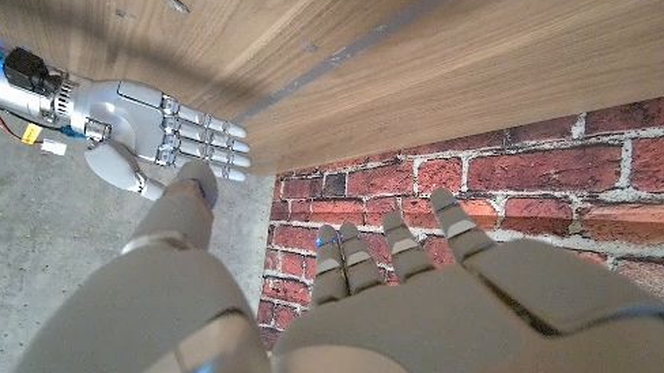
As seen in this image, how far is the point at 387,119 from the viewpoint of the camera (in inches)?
20.16

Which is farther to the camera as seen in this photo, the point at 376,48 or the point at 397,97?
the point at 397,97

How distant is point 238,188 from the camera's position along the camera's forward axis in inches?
37.96

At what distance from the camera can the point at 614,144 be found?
15.29 inches

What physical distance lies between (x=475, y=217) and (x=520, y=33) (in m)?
0.265

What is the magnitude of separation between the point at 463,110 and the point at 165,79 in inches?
18.72

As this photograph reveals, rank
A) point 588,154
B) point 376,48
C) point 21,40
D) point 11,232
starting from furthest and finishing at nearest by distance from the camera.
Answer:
point 11,232, point 21,40, point 588,154, point 376,48

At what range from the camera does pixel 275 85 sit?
47.3 cm

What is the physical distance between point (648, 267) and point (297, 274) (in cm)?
67.2

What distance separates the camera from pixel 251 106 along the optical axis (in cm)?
55.7

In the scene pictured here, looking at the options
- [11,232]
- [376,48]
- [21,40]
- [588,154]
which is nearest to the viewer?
[376,48]

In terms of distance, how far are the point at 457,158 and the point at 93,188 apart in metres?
0.840

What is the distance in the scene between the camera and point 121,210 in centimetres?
77.7

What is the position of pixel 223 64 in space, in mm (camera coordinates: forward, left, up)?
(443, 154, 158)

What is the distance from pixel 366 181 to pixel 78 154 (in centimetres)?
70.1

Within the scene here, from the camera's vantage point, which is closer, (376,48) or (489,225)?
(376,48)

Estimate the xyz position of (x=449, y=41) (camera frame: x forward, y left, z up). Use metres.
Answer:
(0.335, -0.125, 0.140)

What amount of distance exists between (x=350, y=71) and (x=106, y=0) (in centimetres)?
29.5

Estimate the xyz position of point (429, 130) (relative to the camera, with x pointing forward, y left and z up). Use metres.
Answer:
(0.524, -0.164, 0.086)

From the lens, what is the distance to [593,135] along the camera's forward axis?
40.6cm

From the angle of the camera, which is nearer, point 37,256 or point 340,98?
point 340,98

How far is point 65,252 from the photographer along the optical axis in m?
0.698

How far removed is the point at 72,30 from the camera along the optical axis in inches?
16.92
